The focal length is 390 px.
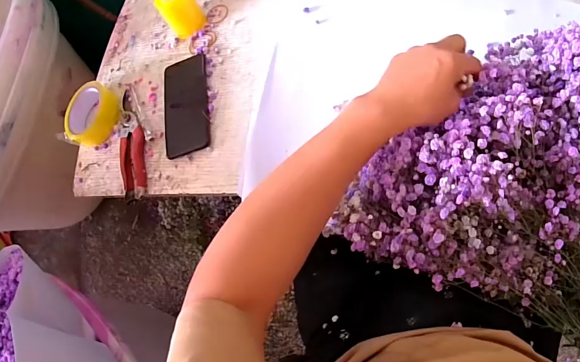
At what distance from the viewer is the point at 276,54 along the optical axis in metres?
0.569

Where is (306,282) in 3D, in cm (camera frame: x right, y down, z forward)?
(2.1, 15.3, 57.2)

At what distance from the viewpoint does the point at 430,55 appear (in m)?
0.342

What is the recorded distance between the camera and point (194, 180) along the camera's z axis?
0.561 meters

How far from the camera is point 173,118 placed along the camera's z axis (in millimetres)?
1854

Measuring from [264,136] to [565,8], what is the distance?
55.4 centimetres

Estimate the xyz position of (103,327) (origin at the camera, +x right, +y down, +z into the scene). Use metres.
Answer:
(-0.349, 0.233, 0.587)

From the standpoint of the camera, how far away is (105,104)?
0.593 m

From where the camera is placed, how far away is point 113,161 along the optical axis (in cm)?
61.2

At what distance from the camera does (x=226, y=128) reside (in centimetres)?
56.5

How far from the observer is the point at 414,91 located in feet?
1.095

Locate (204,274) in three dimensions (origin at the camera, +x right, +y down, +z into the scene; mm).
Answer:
(-75, 75, 314)

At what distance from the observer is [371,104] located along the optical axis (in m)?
0.338
